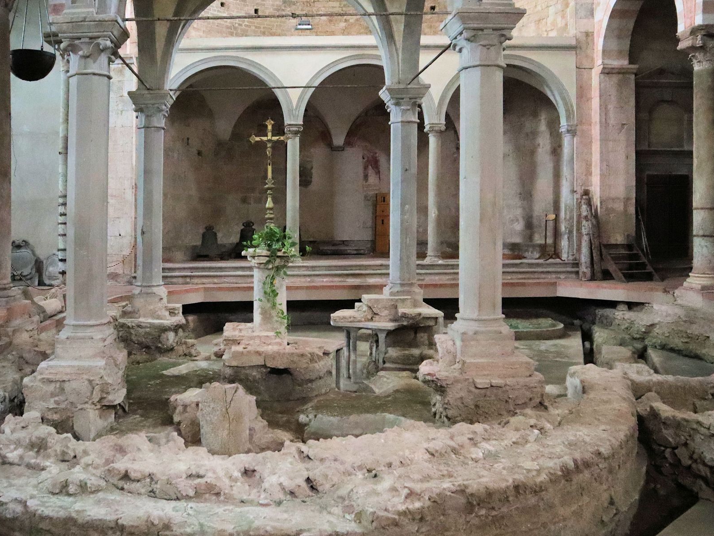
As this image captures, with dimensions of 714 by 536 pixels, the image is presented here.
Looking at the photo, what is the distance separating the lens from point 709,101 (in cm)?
982

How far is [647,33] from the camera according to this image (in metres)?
14.1

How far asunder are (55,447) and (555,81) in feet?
43.5

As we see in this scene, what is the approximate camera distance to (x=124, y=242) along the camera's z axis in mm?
13968

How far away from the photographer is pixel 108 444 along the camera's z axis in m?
4.39

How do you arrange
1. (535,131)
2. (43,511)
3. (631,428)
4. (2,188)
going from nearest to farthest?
(43,511), (631,428), (2,188), (535,131)

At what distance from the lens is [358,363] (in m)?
9.00

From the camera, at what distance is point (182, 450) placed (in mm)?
4448

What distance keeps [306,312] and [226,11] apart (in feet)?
31.6

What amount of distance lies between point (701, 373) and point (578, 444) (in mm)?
4449

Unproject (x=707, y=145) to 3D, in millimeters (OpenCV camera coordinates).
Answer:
(5590, -1953, 9787)

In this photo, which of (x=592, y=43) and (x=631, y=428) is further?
(x=592, y=43)

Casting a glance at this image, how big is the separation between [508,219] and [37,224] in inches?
470

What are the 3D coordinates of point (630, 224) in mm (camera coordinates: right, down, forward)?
(6173, -992, 13893)

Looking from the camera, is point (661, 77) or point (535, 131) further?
point (535, 131)

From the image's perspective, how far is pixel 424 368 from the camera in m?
5.59

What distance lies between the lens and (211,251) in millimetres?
17414

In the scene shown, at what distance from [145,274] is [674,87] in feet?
40.8

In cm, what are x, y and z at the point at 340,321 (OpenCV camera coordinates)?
(-22, 71, 831)

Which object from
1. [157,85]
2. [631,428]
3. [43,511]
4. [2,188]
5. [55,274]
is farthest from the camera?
[55,274]

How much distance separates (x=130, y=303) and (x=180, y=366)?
1618 millimetres

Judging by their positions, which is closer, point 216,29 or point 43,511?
point 43,511

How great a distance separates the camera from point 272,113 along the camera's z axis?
18.4 meters
